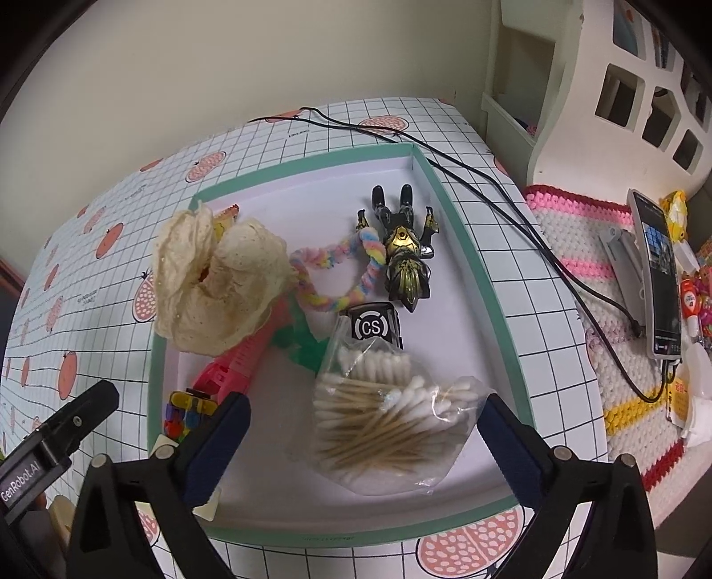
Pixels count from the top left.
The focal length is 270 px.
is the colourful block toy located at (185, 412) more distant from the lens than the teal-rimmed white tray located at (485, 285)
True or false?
False
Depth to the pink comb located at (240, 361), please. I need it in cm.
Maybe 15cm.
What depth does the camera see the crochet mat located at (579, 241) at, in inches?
Roughly 8in from the viewpoint.
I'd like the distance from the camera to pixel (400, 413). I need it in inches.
Maybe 4in.
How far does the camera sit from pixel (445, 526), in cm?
I'd say 10cm.
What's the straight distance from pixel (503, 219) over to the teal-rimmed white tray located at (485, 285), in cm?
My estimate is 10cm.
